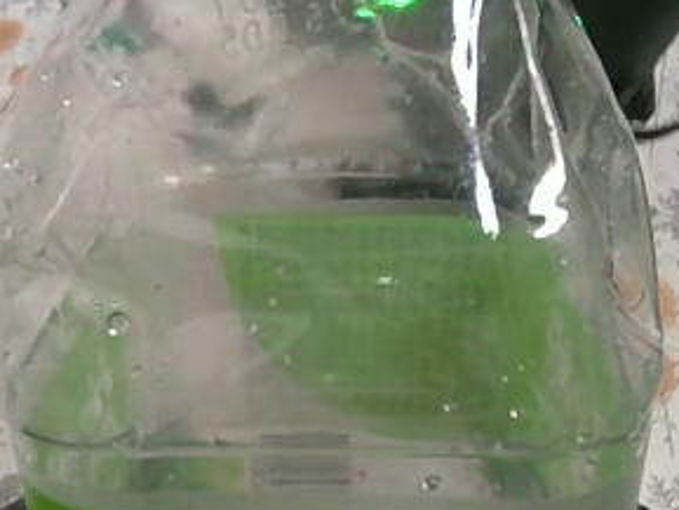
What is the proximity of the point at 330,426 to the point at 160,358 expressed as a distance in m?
0.014

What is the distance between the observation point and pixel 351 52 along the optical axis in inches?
2.76

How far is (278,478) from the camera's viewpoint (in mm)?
67

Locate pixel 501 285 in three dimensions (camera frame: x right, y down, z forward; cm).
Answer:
(1.2, 0.2, 6.8)

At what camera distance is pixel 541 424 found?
0.069 metres

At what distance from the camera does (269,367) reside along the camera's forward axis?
0.067 meters

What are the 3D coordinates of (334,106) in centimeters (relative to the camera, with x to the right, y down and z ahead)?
(0.0, -1.1, 7.0)

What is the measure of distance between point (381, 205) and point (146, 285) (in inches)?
0.73

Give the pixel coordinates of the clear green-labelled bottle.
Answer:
(327, 341)

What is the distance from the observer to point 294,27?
70mm

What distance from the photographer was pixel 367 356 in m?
0.067

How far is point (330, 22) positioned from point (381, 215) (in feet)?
0.049

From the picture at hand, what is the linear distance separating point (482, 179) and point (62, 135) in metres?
0.033

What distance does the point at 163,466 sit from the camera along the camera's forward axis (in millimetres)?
68

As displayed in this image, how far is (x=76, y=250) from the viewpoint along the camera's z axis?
0.230ft
